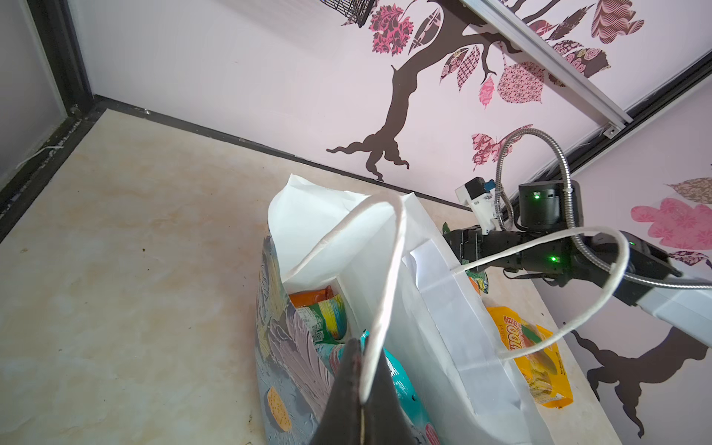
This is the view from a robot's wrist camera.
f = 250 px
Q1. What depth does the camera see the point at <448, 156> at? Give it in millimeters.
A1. Around 735 mm

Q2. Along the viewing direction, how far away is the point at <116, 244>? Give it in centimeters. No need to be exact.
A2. Around 33 cm

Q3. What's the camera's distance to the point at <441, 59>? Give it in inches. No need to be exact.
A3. Around 21 in

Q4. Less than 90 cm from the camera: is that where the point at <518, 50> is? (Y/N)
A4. Y

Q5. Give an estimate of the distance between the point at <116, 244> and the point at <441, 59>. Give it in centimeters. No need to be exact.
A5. Around 64 cm

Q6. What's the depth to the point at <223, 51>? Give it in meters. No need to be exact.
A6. Around 0.44 m

